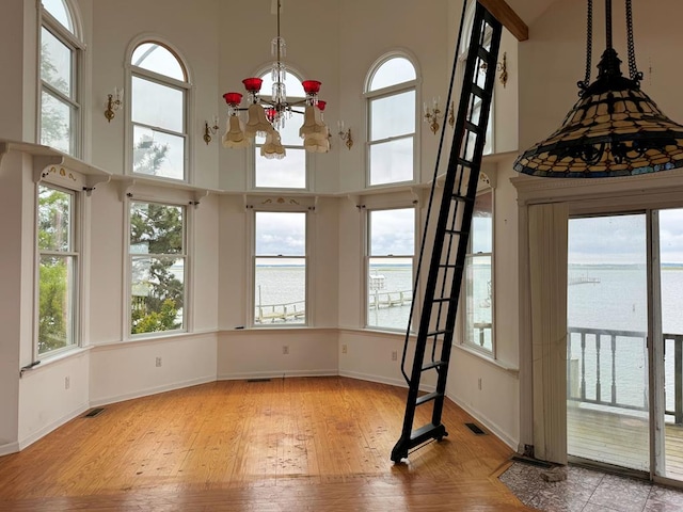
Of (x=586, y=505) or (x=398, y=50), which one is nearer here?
(x=586, y=505)

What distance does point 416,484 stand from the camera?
339cm

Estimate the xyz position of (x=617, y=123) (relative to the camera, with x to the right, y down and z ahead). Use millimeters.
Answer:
(1049, -505, 1737)

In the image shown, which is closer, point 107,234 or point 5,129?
point 5,129

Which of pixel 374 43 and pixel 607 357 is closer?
pixel 607 357

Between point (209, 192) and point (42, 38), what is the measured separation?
8.12 ft

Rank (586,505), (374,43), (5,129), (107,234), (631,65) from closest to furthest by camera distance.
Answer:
(631,65) → (586,505) → (5,129) → (107,234) → (374,43)

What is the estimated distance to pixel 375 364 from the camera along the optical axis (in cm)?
638

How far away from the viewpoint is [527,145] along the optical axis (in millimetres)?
3885

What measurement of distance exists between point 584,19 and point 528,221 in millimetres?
1650

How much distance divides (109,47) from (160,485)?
477cm

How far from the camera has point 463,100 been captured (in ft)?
11.7

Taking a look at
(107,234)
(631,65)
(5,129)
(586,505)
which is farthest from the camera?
(107,234)

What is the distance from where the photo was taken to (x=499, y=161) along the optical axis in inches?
175

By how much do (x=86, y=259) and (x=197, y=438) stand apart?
2.40 metres

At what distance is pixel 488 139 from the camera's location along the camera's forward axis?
4.79 metres

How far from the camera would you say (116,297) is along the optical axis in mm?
5453

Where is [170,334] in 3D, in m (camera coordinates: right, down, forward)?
(-2.23, 1.02, 5.96)

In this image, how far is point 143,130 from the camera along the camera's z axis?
18.6 ft

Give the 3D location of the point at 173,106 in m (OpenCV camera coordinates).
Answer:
(-2.21, -1.97, 6.00)

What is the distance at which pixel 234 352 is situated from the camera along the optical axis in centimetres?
649

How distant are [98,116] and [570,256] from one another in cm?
514

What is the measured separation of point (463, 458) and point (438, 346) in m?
2.05
